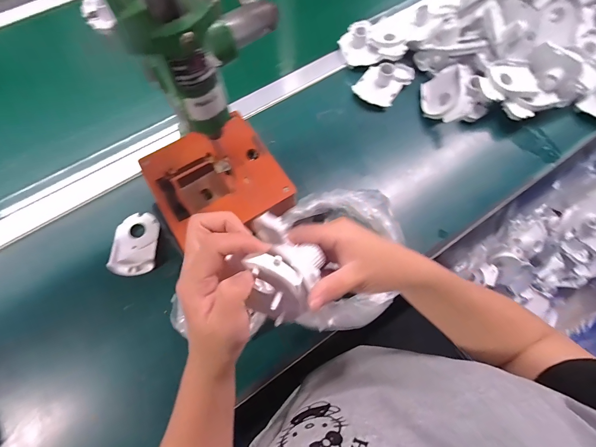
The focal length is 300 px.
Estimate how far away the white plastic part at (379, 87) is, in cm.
50.9
